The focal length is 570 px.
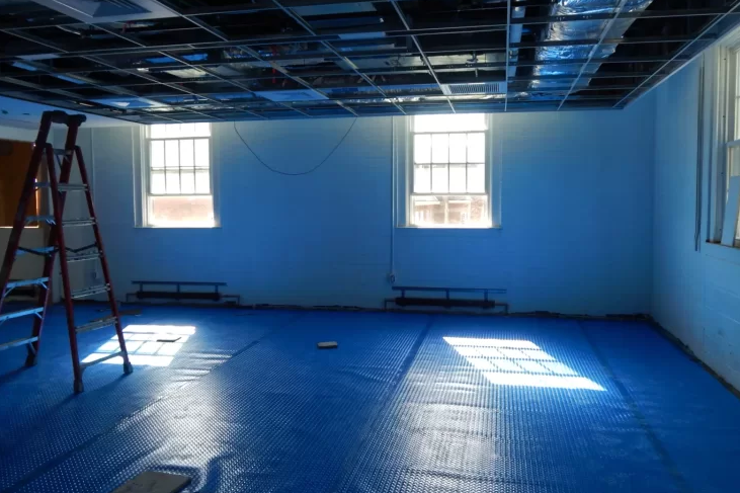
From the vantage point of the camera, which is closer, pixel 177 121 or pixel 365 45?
pixel 365 45

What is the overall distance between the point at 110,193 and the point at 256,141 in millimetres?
2538

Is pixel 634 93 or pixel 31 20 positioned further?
pixel 634 93

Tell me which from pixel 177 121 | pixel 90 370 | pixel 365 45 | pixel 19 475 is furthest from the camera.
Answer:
pixel 177 121

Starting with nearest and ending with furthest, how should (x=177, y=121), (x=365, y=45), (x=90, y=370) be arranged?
(x=365, y=45) < (x=90, y=370) < (x=177, y=121)

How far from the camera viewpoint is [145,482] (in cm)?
330

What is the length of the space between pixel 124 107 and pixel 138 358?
9.08 ft

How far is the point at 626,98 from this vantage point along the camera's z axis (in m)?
5.96

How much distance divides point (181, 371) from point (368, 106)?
3.40m

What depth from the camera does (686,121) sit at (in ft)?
19.2

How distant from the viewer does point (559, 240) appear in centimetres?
753

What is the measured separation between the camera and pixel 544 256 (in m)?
7.59

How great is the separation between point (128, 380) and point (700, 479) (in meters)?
4.49

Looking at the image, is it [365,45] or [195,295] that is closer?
[365,45]

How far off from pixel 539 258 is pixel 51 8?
6.13m

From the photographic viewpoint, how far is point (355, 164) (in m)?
8.05

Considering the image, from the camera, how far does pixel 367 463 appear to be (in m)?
3.54

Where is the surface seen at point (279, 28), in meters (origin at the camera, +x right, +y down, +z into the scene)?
(-0.60, -1.45, 3.78)

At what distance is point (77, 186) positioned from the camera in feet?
16.2

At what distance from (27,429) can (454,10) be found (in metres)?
4.12

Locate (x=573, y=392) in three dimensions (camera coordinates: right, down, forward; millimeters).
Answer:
(1676, 1198, 4733)

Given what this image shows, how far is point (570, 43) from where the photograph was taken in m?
3.93

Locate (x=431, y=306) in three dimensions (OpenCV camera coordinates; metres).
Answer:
(0.86, 0.83, 7.97)
